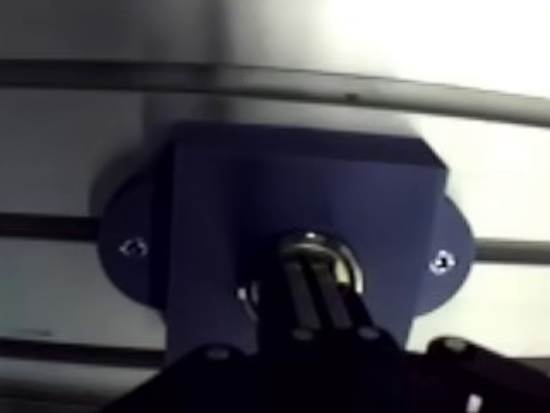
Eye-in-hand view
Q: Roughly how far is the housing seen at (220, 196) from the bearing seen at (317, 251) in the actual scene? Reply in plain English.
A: The distance from the housing seen at (220, 196) to the bearing seen at (317, 251) is 0.03 m.
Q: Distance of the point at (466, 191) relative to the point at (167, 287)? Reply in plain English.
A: Measured point to point, the point at (167, 287) and the point at (466, 191) are 0.10 m apart.
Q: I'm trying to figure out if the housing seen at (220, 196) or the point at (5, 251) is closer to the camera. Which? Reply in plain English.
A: Of the point at (5, 251) and the housing seen at (220, 196), the one nearer the lens is the housing seen at (220, 196).
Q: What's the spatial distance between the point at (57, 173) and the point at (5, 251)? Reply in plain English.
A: The real-world distance between the point at (57, 173) and the point at (5, 251) is approximately 0.03 m.
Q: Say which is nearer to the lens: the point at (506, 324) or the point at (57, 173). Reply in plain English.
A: The nearer to the camera, of the point at (506, 324) and the point at (57, 173), is the point at (57, 173).
